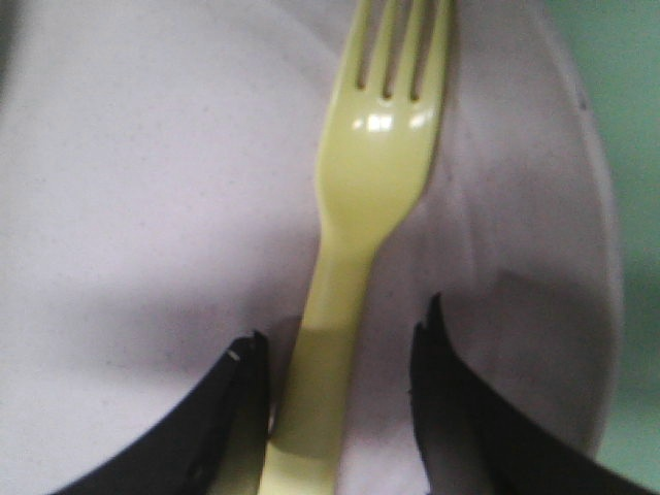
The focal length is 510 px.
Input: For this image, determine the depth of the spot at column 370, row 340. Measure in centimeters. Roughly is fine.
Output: 13
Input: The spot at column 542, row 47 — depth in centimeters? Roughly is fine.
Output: 9
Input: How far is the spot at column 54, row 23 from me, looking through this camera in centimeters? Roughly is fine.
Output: 12
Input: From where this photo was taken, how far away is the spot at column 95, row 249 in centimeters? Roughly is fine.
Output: 13
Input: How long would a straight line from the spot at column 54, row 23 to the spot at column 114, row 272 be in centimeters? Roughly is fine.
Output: 6
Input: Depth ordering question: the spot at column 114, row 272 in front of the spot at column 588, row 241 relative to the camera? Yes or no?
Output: no
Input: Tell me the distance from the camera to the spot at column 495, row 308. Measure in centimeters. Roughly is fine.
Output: 12
